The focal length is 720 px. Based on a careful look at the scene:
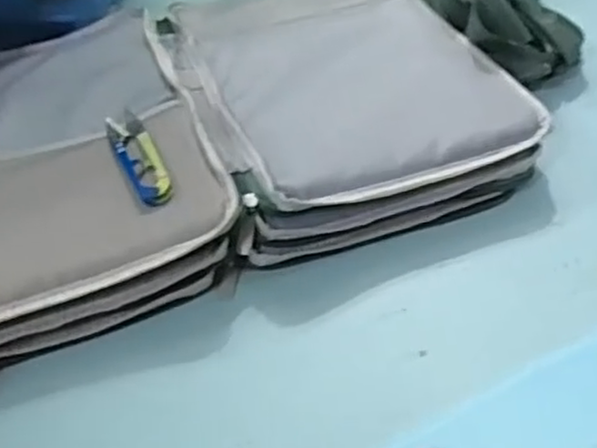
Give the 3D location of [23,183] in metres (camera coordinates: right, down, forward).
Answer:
(-0.200, -0.029, 0.526)

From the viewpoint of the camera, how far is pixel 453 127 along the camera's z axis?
0.52 meters

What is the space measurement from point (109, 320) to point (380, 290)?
0.576ft

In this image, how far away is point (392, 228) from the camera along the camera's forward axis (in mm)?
507

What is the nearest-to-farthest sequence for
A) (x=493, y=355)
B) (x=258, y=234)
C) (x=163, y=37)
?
1. (x=493, y=355)
2. (x=258, y=234)
3. (x=163, y=37)

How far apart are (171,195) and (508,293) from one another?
0.763ft

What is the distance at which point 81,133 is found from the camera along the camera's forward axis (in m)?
0.56

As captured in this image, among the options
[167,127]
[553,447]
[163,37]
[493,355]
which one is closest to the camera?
[553,447]

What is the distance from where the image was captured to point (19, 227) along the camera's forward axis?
0.50m

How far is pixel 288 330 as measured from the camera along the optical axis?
457 mm

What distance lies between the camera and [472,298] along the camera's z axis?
0.47 m

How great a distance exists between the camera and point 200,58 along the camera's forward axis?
0.60 metres

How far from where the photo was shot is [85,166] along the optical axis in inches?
21.07

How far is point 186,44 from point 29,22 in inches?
6.85

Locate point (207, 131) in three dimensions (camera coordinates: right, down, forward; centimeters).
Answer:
(-6.6, -6.8, 52.6)

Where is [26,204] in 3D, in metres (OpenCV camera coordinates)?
(-0.192, -0.014, 0.513)

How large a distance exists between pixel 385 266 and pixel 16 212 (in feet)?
0.85

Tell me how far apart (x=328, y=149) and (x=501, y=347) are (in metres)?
0.18

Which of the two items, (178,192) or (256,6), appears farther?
(256,6)

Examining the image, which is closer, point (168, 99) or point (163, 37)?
point (168, 99)

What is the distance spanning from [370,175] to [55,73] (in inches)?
11.79

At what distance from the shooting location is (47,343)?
1.478 feet

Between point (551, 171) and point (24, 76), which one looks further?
point (24, 76)
